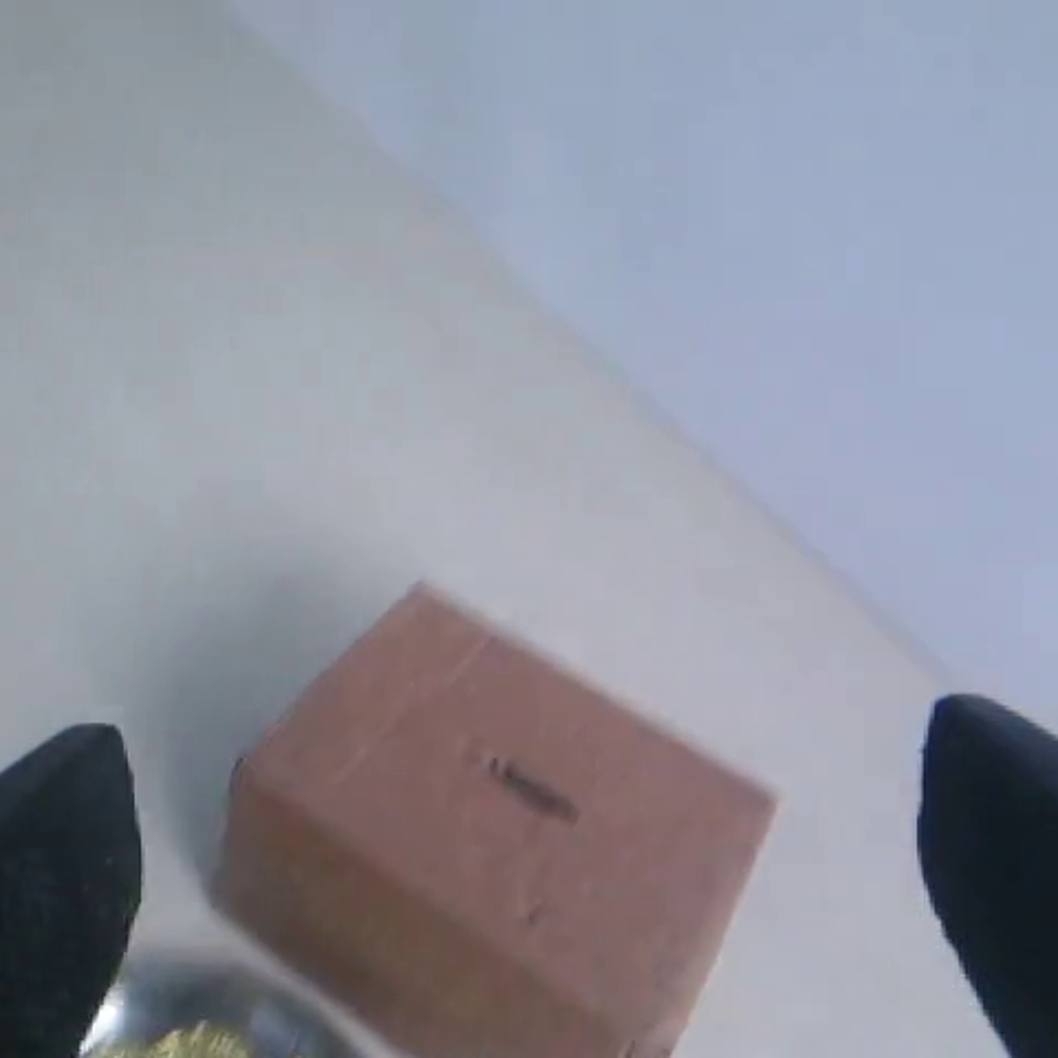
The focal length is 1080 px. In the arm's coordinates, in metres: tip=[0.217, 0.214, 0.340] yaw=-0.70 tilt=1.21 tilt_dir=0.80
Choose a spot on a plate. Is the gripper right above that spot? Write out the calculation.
Plate: at (170, 1006)
Going straight down, the gripper lands: below the image
Error right in the image ≈ -0.065 m
Error up in the image ≈ 0.132 m
Image right, in the arm's axes = (cos(yaw), sin(yaw)) = (cos(-0.70), sin(-0.70)) = (0.765, -0.644)
Image up, in the arm's axes = (-sin(yaw), cos(yaw)) = (0.644, 0.765)
Move = error right × image right + error up × image up = -0.065 × (0.765, -0.644) + 0.132 × (0.644, 0.765) = (0.035, 0.143) m
Goal = tip + move = (0.217, 0.214) + (0.035, 0.143) = (0.252, 0.357) m
Length of the move = √(0.035² + 0.143²) = 0.147 m
Lined up (within 0.02 m)? 0.147 ≥ 0.02, so no
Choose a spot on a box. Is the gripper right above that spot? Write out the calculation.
Box: at (468, 884)
Going straight down, the gripper lands: below the image
Error right in the image ≈ 0.043 m
Error up in the image ≈ 0.145 m
Image right, in the arm's axes = (cos(yaw), sin(yaw)) = (cos(-0.70), sin(-0.70)) = (0.765, -0.644)
Image up, in the arm's axes = (-sin(yaw), cos(yaw)) = (0.644, 0.765)
Move = error right × image right + error up × image up = 0.043 × (0.765, -0.644) + 0.145 × (0.644, 0.765) = (0.126, 0.083) m
Goal = tip + move = (0.217, 0.214) + (0.126, 0.083) = (0.343, 0.297) m
Length of the move = √(0.126² + 0.083²) = 0.151 m
Lined up (within 0.02 m)? 0.151 ≥ 0.02, so no
